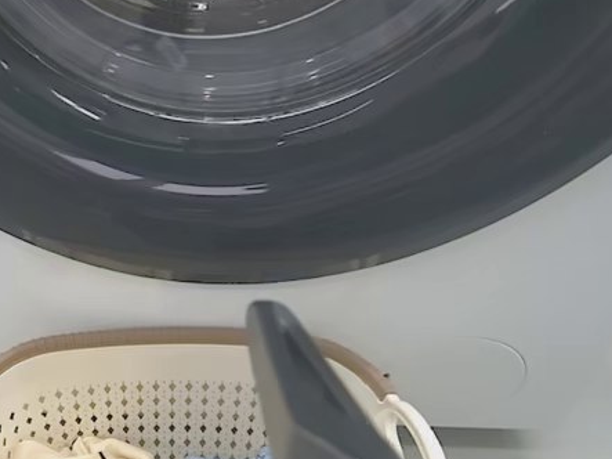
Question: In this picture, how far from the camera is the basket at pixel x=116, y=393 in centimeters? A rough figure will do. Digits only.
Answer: 49

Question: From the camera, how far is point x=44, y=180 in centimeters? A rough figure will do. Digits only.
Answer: 36

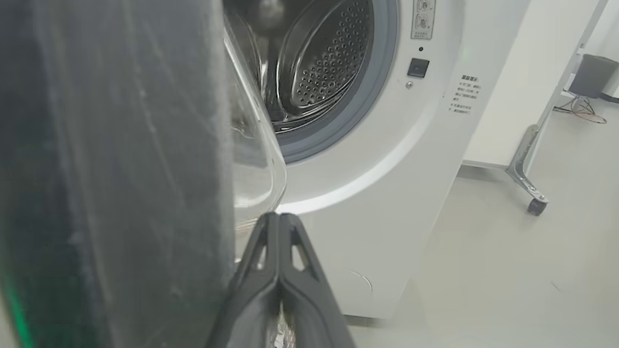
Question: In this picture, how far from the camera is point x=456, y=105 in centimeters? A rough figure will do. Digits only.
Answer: 48

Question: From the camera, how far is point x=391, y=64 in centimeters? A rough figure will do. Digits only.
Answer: 47

